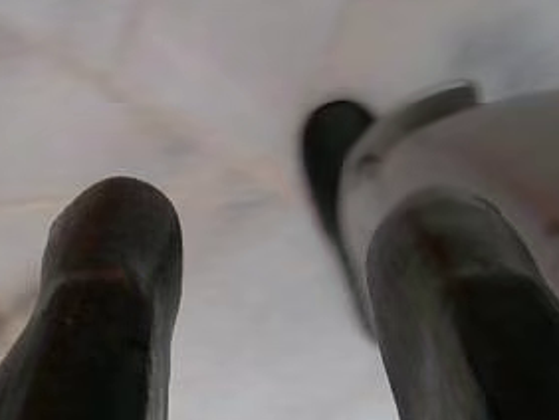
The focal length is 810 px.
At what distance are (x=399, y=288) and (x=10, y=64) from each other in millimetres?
587

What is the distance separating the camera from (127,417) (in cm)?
6.0

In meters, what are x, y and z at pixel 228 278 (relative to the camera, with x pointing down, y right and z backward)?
(0.055, -0.040, -0.620)

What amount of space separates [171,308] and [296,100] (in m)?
0.53

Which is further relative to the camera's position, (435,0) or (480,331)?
(435,0)

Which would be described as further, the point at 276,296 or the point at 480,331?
the point at 276,296

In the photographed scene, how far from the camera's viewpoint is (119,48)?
613mm

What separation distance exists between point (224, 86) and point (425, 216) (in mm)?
525

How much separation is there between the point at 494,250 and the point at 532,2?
0.56 metres

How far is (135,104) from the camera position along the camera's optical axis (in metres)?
0.61

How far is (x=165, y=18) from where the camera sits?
1.992 ft

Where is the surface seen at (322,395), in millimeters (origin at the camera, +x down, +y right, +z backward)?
(146, 32, -624)

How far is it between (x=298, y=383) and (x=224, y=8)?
0.29m

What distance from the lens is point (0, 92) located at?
0.62 metres

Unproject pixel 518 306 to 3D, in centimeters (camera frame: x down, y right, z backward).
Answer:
(0.9, 2.2, -7.4)

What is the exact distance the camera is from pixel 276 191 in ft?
2.00

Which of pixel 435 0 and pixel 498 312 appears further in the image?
pixel 435 0

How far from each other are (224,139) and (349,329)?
174 mm

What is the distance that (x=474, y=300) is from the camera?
0.246 feet

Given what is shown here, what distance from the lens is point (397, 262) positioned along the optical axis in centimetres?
9.4

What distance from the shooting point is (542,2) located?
0.59 metres
